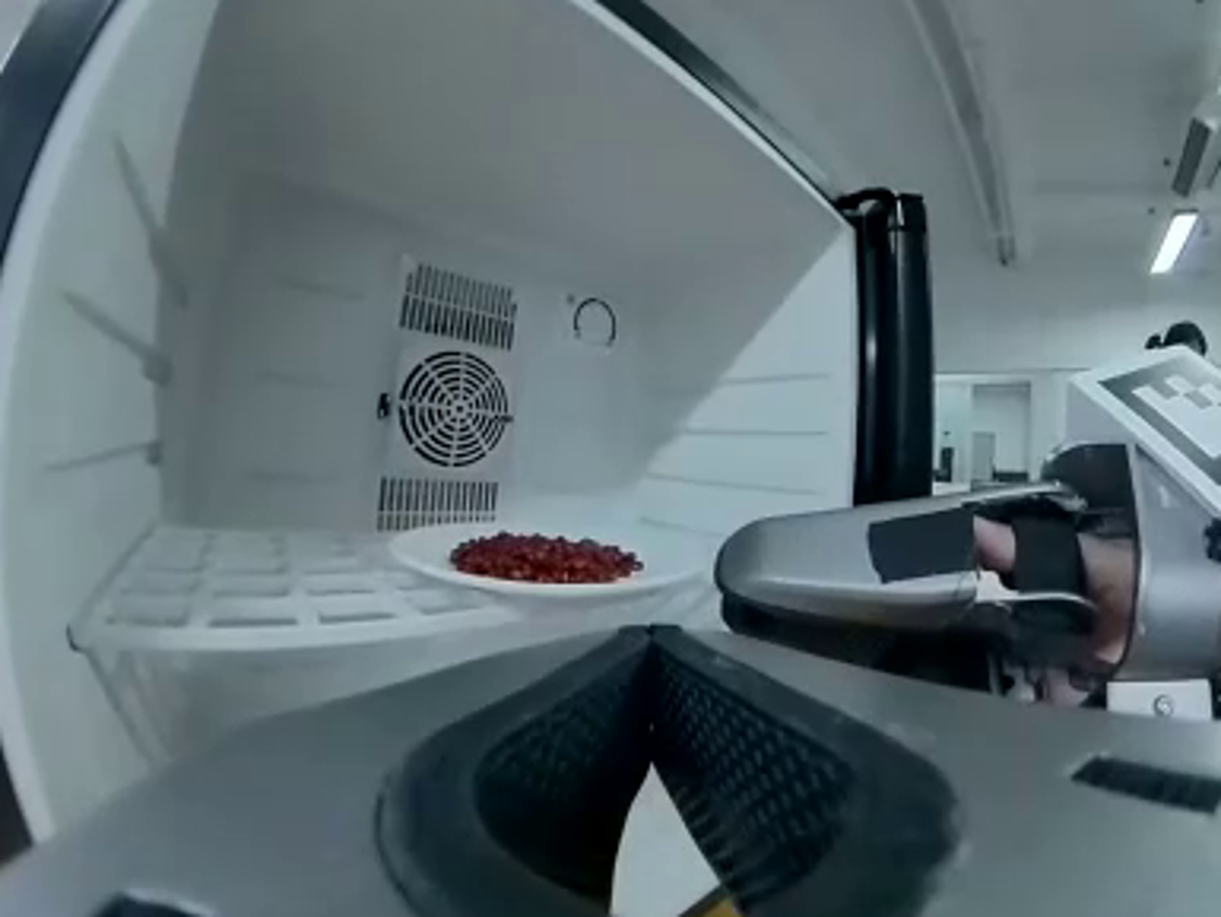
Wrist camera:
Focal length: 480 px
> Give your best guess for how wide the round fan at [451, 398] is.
About 8 cm.
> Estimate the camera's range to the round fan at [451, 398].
The depth is 32 cm.
